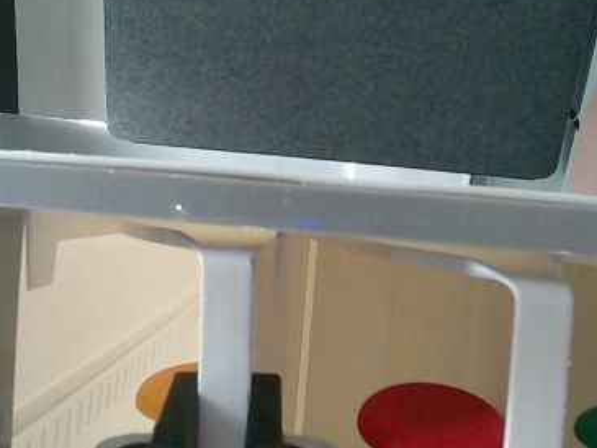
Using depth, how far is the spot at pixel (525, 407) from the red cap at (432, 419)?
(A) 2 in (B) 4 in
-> A
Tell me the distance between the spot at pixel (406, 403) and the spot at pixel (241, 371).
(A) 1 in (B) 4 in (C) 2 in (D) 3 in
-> D
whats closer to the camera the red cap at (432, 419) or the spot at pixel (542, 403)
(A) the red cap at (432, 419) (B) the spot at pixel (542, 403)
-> B
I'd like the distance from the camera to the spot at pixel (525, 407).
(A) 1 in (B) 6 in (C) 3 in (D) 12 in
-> B
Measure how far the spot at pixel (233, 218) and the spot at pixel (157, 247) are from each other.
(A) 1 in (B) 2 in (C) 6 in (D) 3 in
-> C
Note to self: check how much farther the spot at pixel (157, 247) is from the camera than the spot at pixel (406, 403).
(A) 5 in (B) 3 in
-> B
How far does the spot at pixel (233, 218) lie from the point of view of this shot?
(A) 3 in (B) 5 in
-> B
